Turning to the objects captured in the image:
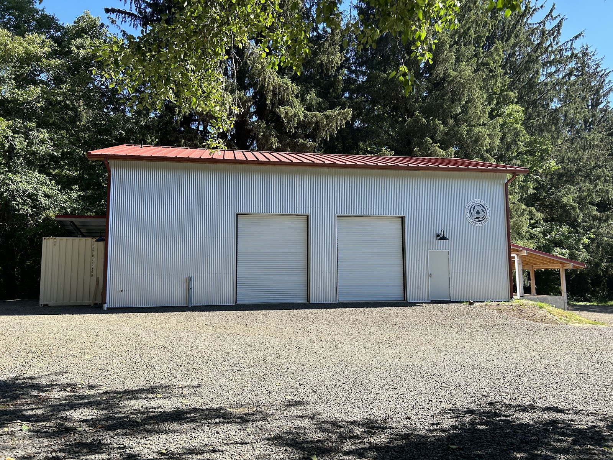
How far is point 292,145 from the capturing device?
23.0m

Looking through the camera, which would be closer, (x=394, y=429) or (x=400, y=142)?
(x=394, y=429)

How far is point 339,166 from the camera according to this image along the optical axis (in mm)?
14516

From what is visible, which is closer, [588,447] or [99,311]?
[588,447]

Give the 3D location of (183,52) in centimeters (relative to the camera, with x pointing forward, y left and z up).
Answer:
(633, 168, 242)

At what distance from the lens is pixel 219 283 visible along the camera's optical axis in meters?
13.7

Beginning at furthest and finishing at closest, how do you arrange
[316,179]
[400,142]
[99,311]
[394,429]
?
[400,142] > [316,179] > [99,311] > [394,429]

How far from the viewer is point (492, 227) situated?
15492 millimetres

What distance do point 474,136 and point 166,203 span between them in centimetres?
1789

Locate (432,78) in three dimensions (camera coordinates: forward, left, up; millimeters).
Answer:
(25766, -7007, 8415)

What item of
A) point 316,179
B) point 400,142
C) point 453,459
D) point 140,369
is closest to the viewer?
point 453,459

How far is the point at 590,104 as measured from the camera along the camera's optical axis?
36.5m

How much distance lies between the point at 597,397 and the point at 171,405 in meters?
4.24

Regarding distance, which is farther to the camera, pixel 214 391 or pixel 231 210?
pixel 231 210

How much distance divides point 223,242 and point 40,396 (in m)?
9.45

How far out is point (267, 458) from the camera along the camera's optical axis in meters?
3.18

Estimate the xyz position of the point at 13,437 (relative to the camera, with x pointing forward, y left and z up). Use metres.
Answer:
(3.38, 2.14, -1.52)

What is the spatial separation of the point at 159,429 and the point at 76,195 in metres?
18.0

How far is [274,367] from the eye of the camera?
5.96 m

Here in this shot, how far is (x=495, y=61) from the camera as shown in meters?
27.8

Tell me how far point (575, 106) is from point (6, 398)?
1436 inches

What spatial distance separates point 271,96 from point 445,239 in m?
11.7

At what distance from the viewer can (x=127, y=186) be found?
13.4 metres
